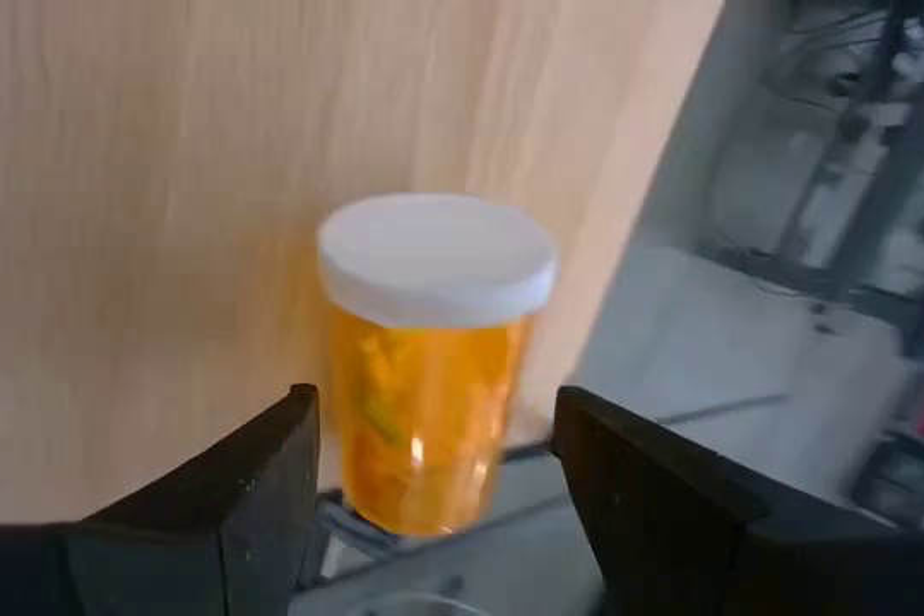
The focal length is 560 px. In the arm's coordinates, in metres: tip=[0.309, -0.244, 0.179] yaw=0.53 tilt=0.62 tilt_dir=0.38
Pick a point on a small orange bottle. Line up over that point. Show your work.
Small orange bottle: at (437, 259)
Going straight down, the gripper lands at: (447, 404)
Gap right in the image ≈ 0.002 m
Gap up in the image ≈ 0.028 m
Image right, in the arm's axes = (cos(yaw), sin(yaw)) = (cos(0.53), sin(0.53)) = (0.863, 0.506)
Image up, in the arm's axes = (-sin(yaw), cos(yaw)) = (-0.506, 0.863)
Move = gap right × image right + gap up × image up = 0.002 × (0.863, 0.506) + 0.028 × (-0.506, 0.863) = (-0.012, 0.025) m
Target = tip + move = (0.309, -0.244) + (-0.012, 0.025) = (0.297, -0.219) m
Length of the move = √((-0.012)² + 0.025²) = 0.028 m
Lined up to begin with (within 0.02 m)? 0.028 ≥ 0.02, so no
